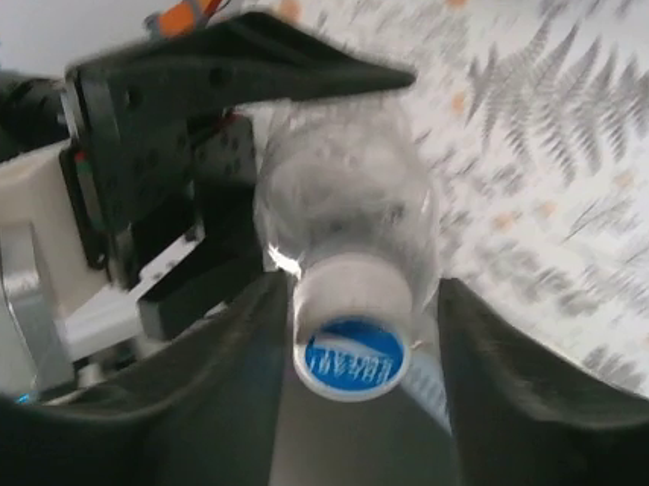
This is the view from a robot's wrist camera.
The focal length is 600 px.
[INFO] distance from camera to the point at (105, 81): 0.183 meters
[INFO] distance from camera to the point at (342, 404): 0.651 meters
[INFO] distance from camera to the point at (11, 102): 0.249 meters
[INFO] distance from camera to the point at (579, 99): 0.362 meters
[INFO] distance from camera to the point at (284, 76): 0.216 meters
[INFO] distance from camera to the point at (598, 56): 0.347 meters
